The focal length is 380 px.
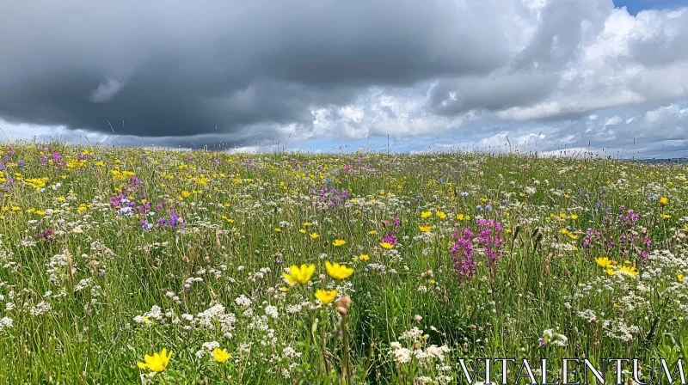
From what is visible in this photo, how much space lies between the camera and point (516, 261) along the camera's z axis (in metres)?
2.91

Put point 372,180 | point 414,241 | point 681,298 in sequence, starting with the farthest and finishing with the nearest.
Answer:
point 372,180
point 414,241
point 681,298

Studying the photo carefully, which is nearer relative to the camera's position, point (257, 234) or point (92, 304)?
point (92, 304)

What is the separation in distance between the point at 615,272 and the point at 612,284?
3.0 inches

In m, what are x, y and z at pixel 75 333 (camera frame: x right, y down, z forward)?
(-1.50, 0.79, 2.12)

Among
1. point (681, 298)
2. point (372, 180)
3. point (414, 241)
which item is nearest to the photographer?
point (681, 298)

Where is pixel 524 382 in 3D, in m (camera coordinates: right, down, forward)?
(0.79, 0.84, 1.68)

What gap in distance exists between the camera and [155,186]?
203 inches

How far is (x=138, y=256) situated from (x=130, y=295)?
1.52 ft

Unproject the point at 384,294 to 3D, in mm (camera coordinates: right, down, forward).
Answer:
(252, 630, 2354)

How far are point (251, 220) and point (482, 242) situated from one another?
226 cm

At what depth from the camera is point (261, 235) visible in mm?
3783

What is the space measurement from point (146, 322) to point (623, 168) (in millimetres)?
9591

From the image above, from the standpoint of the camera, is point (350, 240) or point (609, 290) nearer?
point (609, 290)

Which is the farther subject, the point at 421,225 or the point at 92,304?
the point at 421,225

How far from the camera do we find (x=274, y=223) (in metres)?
4.05

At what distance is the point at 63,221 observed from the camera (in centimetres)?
310

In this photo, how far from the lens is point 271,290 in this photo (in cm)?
224

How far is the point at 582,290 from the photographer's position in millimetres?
2570

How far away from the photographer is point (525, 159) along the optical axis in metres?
9.52

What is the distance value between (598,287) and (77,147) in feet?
34.6

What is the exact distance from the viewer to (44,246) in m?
3.21

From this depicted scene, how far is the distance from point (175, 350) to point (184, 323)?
0.73 ft
